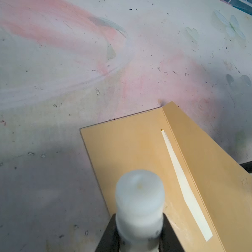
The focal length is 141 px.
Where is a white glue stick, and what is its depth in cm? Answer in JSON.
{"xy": [139, 196], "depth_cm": 6.2}
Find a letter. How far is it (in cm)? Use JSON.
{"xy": [183, 183], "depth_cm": 17.4}
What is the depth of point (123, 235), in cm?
7.1
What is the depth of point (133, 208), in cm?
6.0
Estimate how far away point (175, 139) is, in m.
0.190
